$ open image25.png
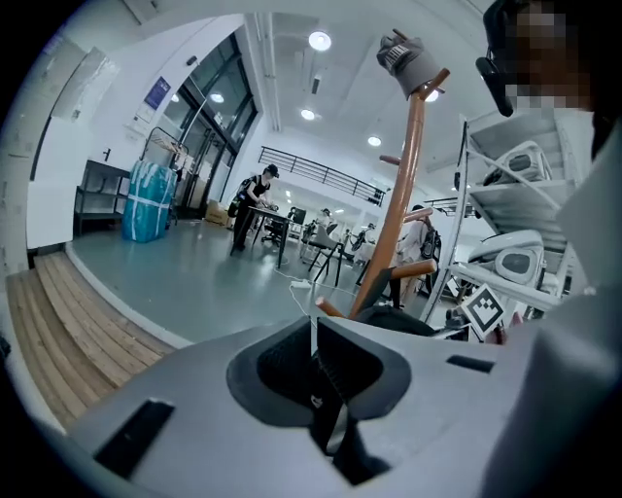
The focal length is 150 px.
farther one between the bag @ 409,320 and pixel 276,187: Pixel 276,187.
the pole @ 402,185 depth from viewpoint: 0.22 meters.
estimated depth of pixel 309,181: 5.78 meters.
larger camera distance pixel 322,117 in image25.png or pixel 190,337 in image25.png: Pixel 322,117 in image25.png.
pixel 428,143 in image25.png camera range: 3.66 meters.
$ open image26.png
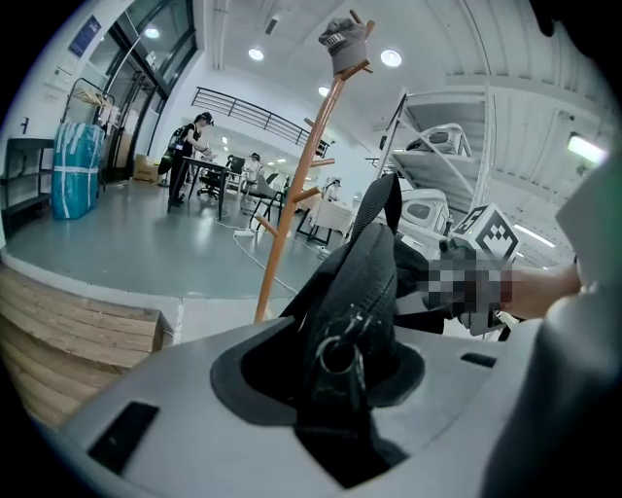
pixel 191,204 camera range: 2.01 meters.
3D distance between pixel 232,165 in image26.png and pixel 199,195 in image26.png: 1.21 meters.
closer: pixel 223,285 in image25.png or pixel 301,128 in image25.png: Pixel 223,285 in image25.png.
